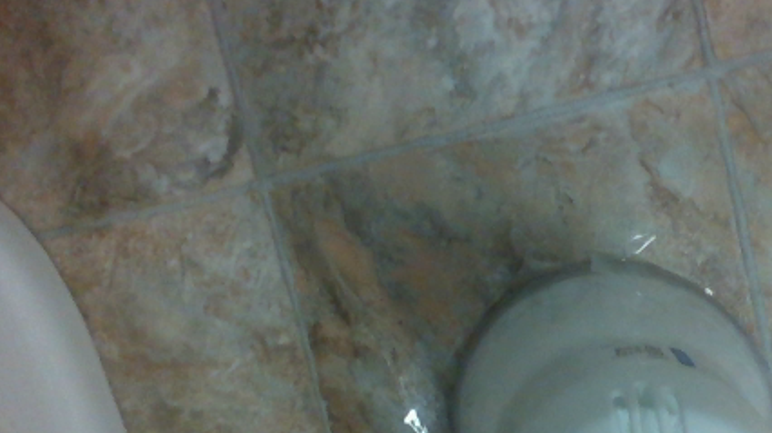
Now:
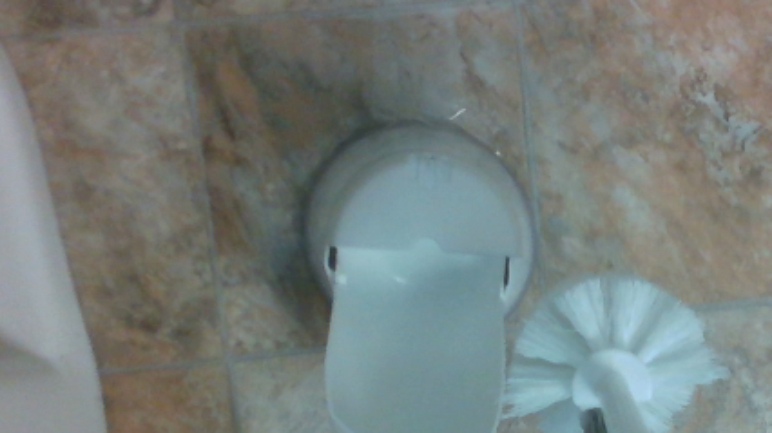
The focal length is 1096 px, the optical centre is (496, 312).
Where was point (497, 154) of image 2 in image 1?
[707, 293]
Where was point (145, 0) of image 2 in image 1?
[214, 158]
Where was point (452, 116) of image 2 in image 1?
[637, 250]
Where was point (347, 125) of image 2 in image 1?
[496, 282]
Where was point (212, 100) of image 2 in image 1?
[315, 275]
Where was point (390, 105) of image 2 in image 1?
[552, 247]
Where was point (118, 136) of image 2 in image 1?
[200, 339]
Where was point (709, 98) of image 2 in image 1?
out of view
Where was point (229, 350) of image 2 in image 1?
out of view
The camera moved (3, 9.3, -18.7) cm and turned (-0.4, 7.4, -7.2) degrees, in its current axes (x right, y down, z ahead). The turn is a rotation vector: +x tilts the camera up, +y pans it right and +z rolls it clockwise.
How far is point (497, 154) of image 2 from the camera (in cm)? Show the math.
In image 1: (707, 293)
Lens distortion: small
Corrected for the turn = (707, 293) rotated by (0.4, -7.4, 7.2) degrees = (565, 303)
Disparity in y = 303 - 154 = 149 px
Pixels from centre = 303 - 312 = -9 px
Depth = (focal length · move down - pixels from centre · move ahead) / disparity = (1096 · 9.3 - (-9) · (-18.7)) / 149 = (10192.8 - 168.3) / 149 = 10024.5 / 149 = 67.3 cm
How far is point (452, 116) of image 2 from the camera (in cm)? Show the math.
In image 1: (637, 250)
Lens distortion: small
Corrected for the turn = (637, 250) rotated by (0.4, -7.4, 7.2) degrees = (502, 252)
Disparity in y = 252 - 116 = 136 px
Pixels from centre = 252 - 312 = -60 px
Depth = (focal length · move down - pixels from centre · move ahead) / disparity = (1096 · 9.3 - (-60) · (-18.7)) / 136 = (10192.8 - 1122) / 136 = 9070.8 / 136 = 66.7 cm
